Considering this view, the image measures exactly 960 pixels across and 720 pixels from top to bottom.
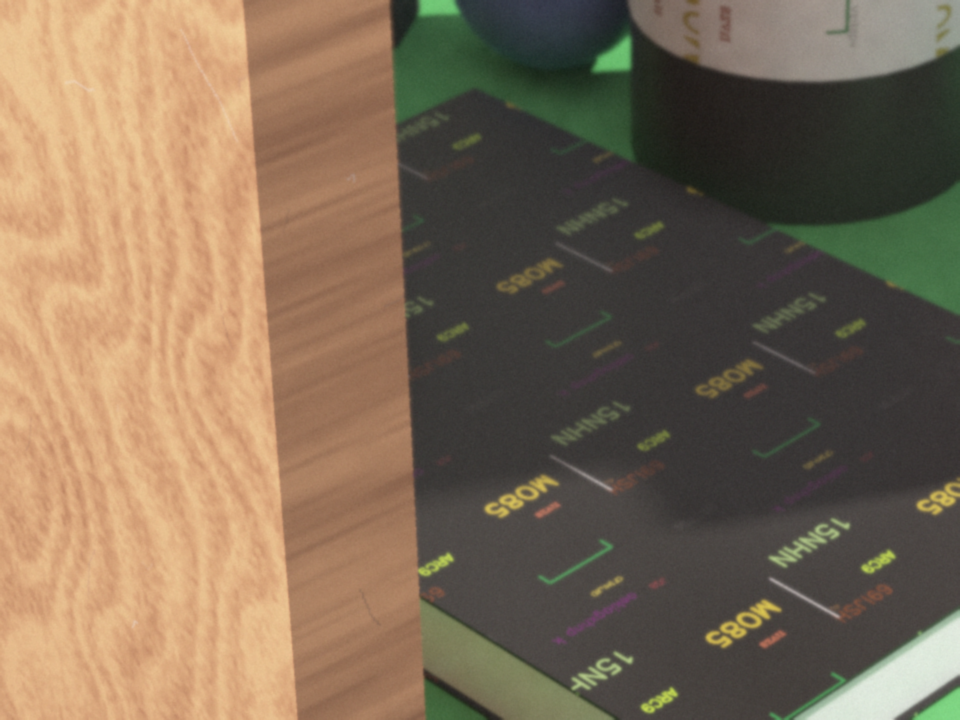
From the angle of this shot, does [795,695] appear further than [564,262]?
No

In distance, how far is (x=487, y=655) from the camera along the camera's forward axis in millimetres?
652

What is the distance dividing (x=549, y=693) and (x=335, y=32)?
0.914 feet

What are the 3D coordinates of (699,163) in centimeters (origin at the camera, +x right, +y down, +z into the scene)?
(5.4, -4.8, 81.9)

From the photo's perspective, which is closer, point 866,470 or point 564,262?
point 866,470

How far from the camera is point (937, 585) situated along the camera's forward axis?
65.6cm

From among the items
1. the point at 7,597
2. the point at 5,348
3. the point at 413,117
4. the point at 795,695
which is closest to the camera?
the point at 5,348

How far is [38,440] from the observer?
461 millimetres

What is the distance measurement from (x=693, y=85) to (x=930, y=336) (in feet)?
0.356

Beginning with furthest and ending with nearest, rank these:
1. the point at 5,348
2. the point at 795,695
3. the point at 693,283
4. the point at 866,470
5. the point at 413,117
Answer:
the point at 413,117 > the point at 693,283 > the point at 866,470 > the point at 795,695 > the point at 5,348

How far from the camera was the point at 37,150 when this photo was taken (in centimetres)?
42.8

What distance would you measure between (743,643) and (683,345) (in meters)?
0.108

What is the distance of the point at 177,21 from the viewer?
386mm

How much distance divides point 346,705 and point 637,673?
209 millimetres

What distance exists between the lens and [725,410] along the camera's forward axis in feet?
2.332

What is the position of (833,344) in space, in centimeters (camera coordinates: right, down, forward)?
(7.7, -0.3, 73.2)

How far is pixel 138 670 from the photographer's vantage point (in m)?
0.462

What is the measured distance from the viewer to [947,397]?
712 millimetres

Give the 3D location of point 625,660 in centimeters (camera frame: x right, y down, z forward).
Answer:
(2.8, 5.7, 63.8)

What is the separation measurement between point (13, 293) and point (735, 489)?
0.265m

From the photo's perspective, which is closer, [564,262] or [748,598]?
[748,598]

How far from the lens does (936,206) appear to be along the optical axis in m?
0.823

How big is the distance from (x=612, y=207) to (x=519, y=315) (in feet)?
0.172
